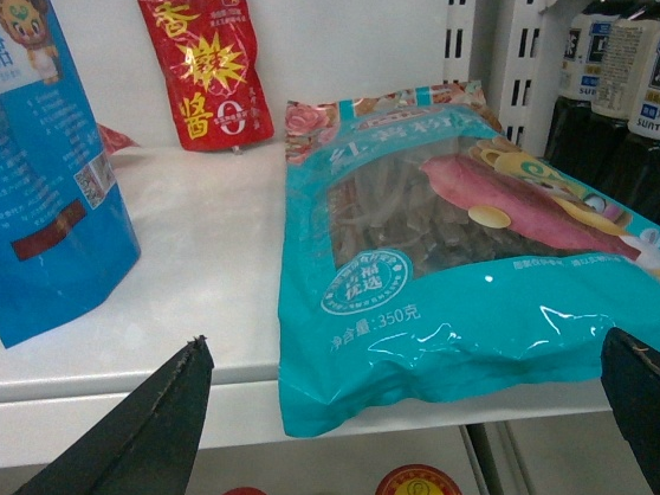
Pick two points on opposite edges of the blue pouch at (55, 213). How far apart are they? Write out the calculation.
Real span ≈ 15.2 cm
Edges: (55, 15), (55, 327)
Apparent span = 327 - 15 = 312 px
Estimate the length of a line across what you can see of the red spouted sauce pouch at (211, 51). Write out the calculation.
Real span ≈ 9.1 cm
Edges: (160, 67), (255, 38)
Apparent span = sqrt((255 - 160)^2 + (67 - 38)^2) = 99 px
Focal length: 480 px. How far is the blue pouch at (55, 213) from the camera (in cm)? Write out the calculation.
Distance from the camera = focal length * real span / apparent span = 480 * 15.2 / 312 = 23.4 cm
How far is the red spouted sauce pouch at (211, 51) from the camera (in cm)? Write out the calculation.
Distance from the camera = focal length * real span / apparent span = 480 * 9.1 / 99 = 44.1 cm
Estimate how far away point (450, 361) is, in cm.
17.1
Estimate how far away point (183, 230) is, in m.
0.326
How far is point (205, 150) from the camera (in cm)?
46.4
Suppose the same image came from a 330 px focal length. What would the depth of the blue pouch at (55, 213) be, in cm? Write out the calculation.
Distance from the camera = focal length * real span / apparent span = 330 * 15.2 / 312 = 16.1 cm
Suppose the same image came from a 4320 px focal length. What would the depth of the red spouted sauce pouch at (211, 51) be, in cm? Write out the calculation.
Distance from the camera = focal length * real span / apparent span = 4320 * 9.1 / 99 = 397.1 cm
